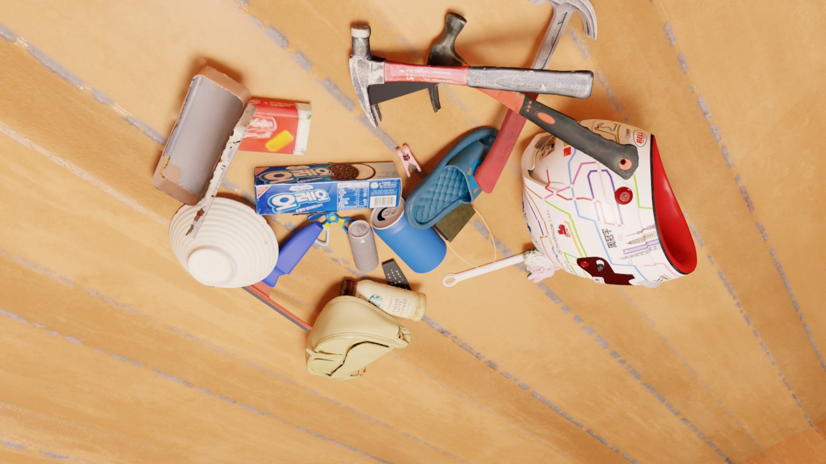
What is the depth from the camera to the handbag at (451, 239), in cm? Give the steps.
Edges: (460, 205), (497, 260)
Actual size across the view ≈ 12.0 cm
Size in the image = √((497 − 460)² + (260 − 205)²) = 66 px
Focal length ≈ 590 px
Depth = focal length × actual size ÷ size in the image = 590 × 12.0 ÷ 66 = 107.3 cm
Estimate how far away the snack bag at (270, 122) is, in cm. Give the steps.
Edges: (250, 123), (309, 130)
Actual size across the view ≈ 8.7 cm
Size in the image = √((309 − 250)² + (130 − 123)²) = 59 px
Depth = focal length × actual size ÷ size in the image = 590 × 8.7 ÷ 59 = 87.0 cm
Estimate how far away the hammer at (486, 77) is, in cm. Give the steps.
Edges: (352, 46), (590, 95)
Actual size across the view ≈ 33.0 cm
Size in the image = √((590 − 352)² + (95 − 46)²) = 243 px
Depth = focal length × actual size ÷ size in the image = 590 × 33.0 ÷ 243 = 80.1 cm
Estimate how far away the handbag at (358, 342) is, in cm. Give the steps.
Edges: (307, 337), (410, 336)
Actual size across the view ≈ 20.0 cm
Size in the image = √((410 − 307)² + (337 − 336)²) = 103 px
Depth = focal length × actual size ÷ size in the image = 590 × 20.0 ÷ 103 = 114.6 cm
